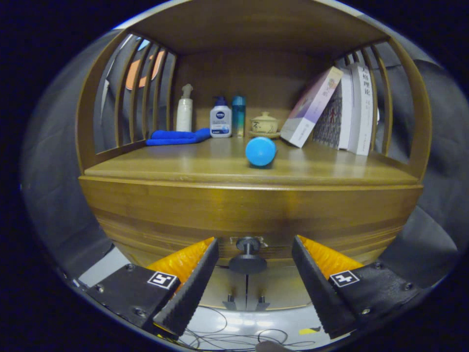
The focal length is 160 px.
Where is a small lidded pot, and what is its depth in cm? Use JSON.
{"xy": [264, 123], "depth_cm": 37.2}
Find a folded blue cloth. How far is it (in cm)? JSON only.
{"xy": [176, 137], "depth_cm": 31.2}
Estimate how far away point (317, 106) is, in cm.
26.4
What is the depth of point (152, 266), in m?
0.07
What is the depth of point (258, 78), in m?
0.38
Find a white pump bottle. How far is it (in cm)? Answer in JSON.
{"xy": [184, 113], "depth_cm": 37.2}
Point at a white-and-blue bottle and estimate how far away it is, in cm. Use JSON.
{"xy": [221, 119], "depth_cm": 38.9}
